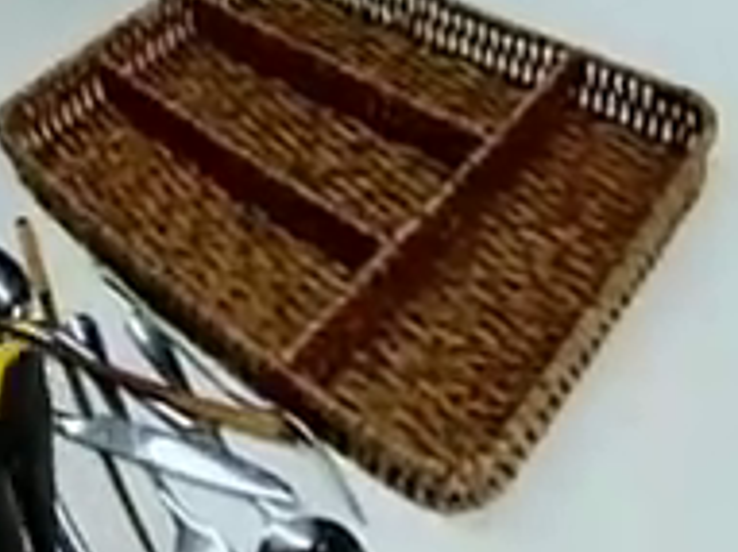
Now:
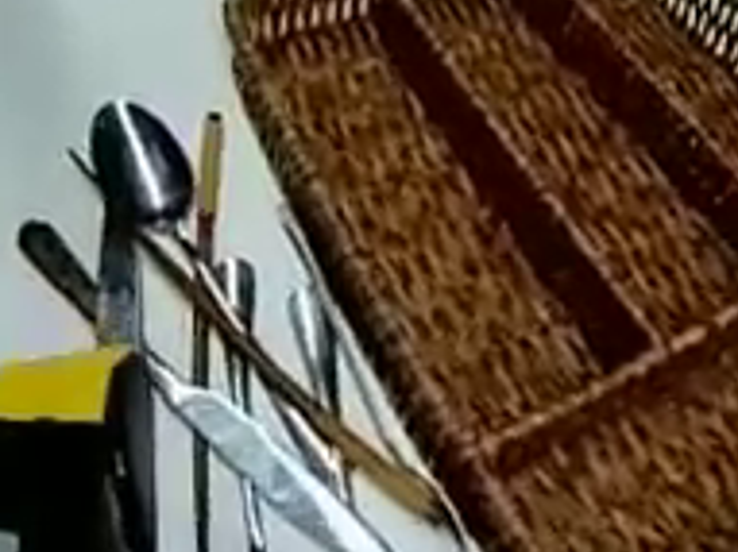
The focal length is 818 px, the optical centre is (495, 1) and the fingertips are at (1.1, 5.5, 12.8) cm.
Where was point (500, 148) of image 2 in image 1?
[233, 156]
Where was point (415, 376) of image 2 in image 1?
[233, 340]
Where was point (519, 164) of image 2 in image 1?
[252, 161]
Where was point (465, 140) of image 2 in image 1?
[207, 160]
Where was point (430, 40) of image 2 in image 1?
[157, 99]
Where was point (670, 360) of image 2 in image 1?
[402, 252]
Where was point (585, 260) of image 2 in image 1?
[321, 209]
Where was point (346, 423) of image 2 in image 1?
[198, 394]
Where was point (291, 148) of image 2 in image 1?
[84, 217]
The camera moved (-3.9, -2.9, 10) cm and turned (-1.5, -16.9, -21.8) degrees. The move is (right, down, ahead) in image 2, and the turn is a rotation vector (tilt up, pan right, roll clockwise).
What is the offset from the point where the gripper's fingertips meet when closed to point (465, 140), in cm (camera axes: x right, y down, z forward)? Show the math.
Same point in image 1: (207, 160)
Lens distortion: large, but it has little effect on this depth
Without the rotation = (207, 160) rotated by (1.5, 16.9, 21.8) degrees = (423, 62)
Disparity in y = 62 − 140 = -78 px
Pixels from centre = 62 − 1 = 61 px
Depth = (focal length × move down − pixels from centre × move ahead) ÷ disparity = (818 × (-2.9) − 61 × 10) ÷ (-78) = (-2372.2 − 610) ÷ (-78) = -2982.2 ÷ (-78) = 38.2 cm
Right of the camera = (x − centre x) × depth ÷ focal length = (465 − 495) × 38.2 ÷ 818 = -1.4 cm
Down from the camera = (y − centre y) × depth ÷ focal length = (140 − 1) × 38.2 ÷ 818 = 6.5 cm
From the fingertips = (right, down, depth) − fingertips = (-1.4, 6.5, 38.2) − (1.1, 5.5, 12.8) = (-2.5, 1.0, 25.4) cm
Between the fingers? no
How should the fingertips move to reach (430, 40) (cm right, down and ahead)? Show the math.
Same point in image 1: (157, 99)
Lens distortion: too large to triangulate
Estimated depth ≈ 38.8 cm
Right of the camera = (x − centre x) × depth ÷ focal length = (430 − 495) × 38.8 ÷ 818 = -3.1 cm
Down from the camera = (y − centre y) × depth ÷ focal length = (40 − 1) × 38.8 ÷ 818 = 1.8 cm
From the fingertips = (right, down, depth) − fingertips = (-3.1, 1.8, 38.8) − (1.1, 5.5, 12.8) = (-4.2, -3.7, 26.0) cm
Between the fingers? no
